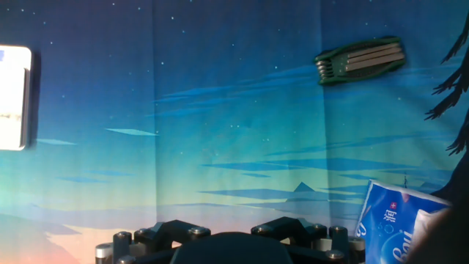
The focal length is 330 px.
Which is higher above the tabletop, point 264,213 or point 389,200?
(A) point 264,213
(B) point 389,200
B
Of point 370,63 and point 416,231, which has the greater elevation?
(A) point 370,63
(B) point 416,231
B
